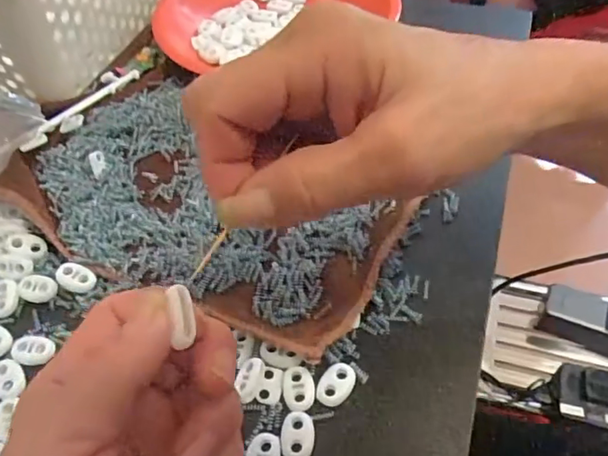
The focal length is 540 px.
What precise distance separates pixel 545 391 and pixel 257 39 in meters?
0.57

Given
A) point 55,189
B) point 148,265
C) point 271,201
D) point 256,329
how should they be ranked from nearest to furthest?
point 271,201 → point 256,329 → point 148,265 → point 55,189

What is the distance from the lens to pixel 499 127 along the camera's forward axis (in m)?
0.17

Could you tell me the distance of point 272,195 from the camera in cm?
17.5

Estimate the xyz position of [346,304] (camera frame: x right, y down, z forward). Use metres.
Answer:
(0.023, 0.041, 0.290)

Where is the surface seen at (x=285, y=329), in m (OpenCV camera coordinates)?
(-0.010, 0.053, 0.279)

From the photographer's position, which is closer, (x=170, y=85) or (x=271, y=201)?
(x=271, y=201)

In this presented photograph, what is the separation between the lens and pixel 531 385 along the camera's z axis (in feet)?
2.29

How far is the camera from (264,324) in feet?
0.92

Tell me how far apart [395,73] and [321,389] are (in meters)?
0.16

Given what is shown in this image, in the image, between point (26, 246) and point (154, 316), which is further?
point (26, 246)

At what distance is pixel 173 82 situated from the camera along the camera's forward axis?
420mm

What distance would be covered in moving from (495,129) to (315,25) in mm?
66

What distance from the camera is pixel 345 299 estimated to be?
29.2 centimetres

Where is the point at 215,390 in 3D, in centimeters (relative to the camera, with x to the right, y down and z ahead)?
(-3.2, 5.9, 19.4)

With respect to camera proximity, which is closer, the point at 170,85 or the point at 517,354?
the point at 170,85

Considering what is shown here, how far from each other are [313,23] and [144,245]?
0.20 metres

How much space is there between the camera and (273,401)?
0.859ft

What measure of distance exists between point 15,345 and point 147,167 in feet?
0.46

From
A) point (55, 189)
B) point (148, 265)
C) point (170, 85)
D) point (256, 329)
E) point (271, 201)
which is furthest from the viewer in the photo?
point (170, 85)

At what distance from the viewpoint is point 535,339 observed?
0.74 m

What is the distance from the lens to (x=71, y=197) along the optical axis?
345 millimetres

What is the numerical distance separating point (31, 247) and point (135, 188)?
72 millimetres
